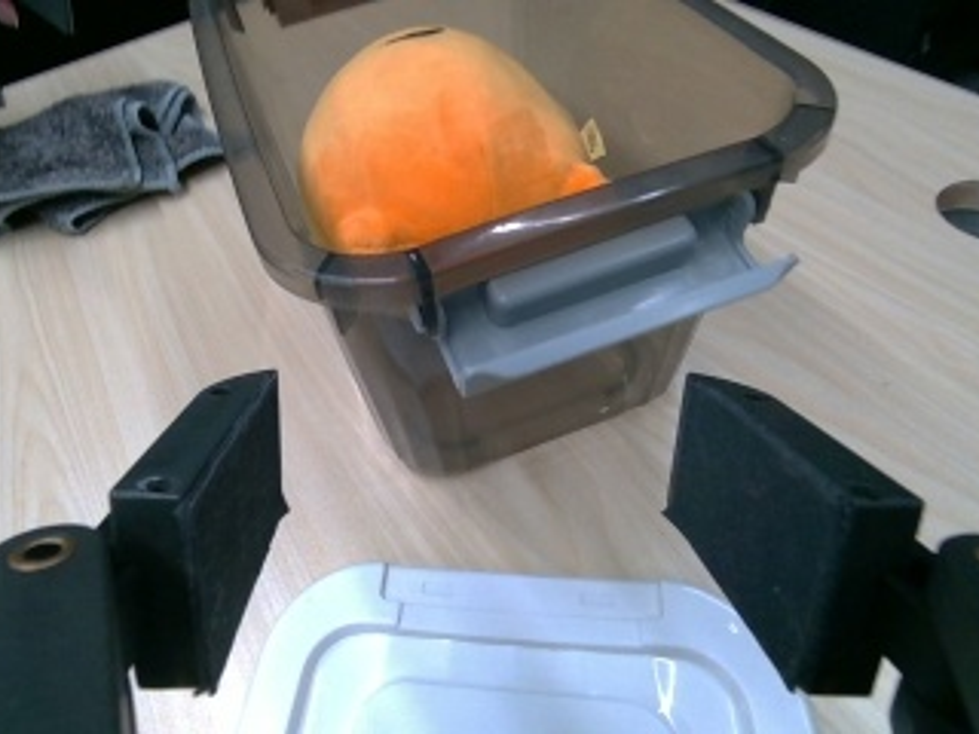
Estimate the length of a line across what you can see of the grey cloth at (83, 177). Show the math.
True span ≈ 7.7 cm
Opposite edges: (58, 102), (98, 218)
Span in pixels = √((98 − 58)² + (218 − 102)²) = 123 px
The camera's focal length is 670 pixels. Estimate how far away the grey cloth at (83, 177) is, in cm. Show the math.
Distance = focal length × true span ÷ span in pixels = 670 × 7.7 ÷ 123 = 41.9 cm
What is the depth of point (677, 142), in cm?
23.0
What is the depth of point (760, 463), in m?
0.08
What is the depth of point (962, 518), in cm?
22.7
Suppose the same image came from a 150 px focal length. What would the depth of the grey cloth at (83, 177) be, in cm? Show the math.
Distance = focal length × true span ÷ span in pixels = 150 × 7.7 ÷ 123 = 9.4 cm
